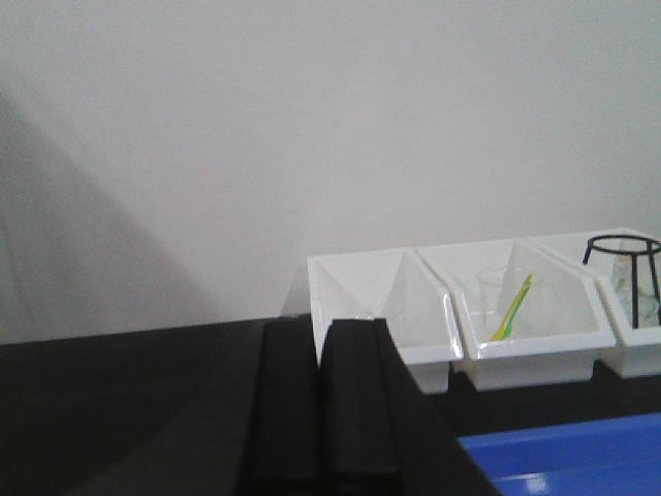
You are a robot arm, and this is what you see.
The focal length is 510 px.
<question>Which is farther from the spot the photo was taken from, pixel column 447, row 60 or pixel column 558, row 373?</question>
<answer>Pixel column 447, row 60</answer>
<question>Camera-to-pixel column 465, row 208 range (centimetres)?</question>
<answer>Around 78.9cm</answer>
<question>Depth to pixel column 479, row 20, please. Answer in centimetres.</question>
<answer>Around 72.7cm</answer>
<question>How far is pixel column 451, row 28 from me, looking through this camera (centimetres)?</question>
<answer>Around 72.9cm</answer>
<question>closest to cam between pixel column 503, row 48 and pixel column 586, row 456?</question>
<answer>Pixel column 586, row 456</answer>
